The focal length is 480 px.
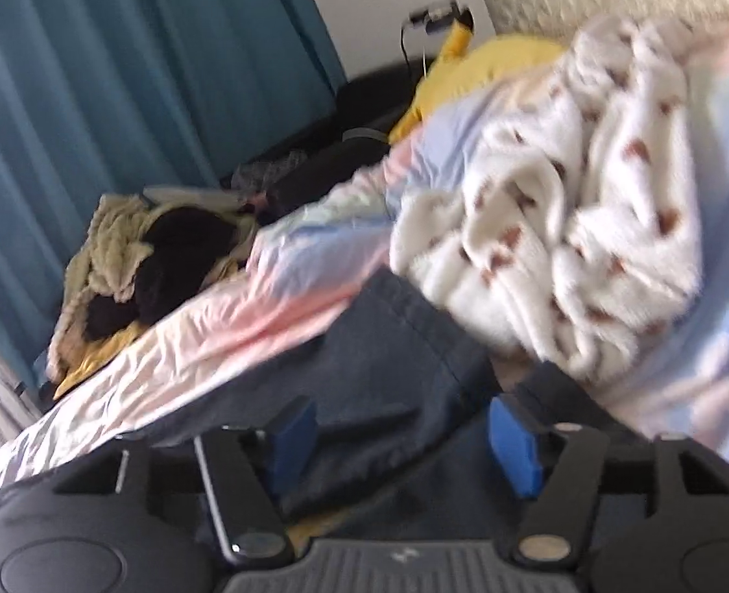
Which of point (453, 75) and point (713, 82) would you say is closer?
point (713, 82)

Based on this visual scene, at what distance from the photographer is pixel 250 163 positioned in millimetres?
1718

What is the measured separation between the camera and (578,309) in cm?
29.3

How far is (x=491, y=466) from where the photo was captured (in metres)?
0.257

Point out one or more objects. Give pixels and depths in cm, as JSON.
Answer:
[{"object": "spotted white blanket", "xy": [556, 236], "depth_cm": 34.0}]

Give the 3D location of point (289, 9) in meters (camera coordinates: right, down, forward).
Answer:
(-0.317, -1.133, 1.671)

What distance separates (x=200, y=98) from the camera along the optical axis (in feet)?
5.183

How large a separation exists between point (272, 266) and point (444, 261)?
0.251 meters

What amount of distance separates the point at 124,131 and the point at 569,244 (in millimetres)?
1587

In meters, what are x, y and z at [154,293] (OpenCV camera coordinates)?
(-0.543, -0.007, 1.169)

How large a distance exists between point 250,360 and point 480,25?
3.741 ft

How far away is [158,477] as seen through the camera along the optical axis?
78 mm

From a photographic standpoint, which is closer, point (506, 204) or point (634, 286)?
point (634, 286)

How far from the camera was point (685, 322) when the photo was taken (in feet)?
0.873

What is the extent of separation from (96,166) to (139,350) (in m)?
1.122

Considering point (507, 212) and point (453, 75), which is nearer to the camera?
point (507, 212)

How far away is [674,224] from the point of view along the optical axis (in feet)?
0.884

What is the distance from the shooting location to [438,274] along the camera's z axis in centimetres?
40.0
